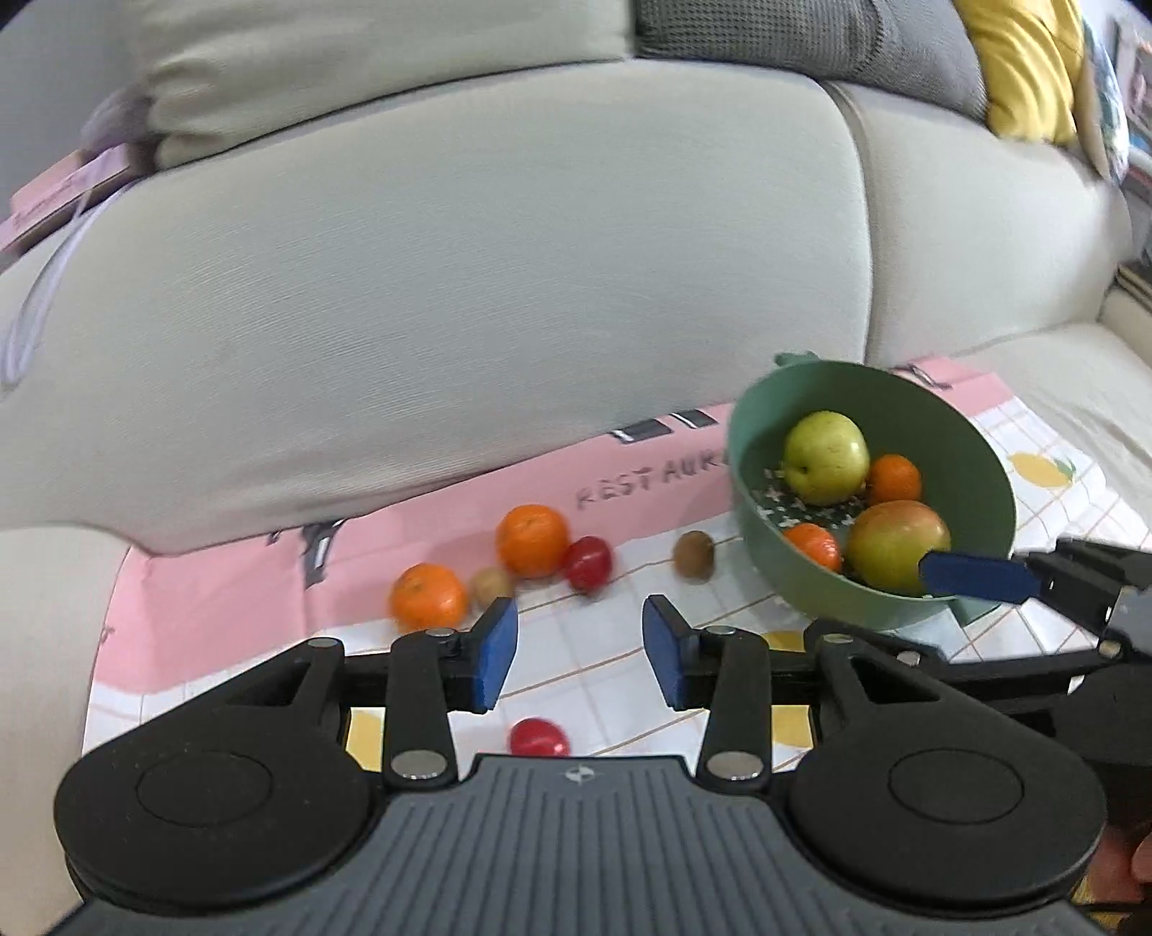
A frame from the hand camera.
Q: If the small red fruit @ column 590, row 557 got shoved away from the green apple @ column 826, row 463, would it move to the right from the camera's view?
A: no
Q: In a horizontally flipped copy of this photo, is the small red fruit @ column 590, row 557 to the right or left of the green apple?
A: right
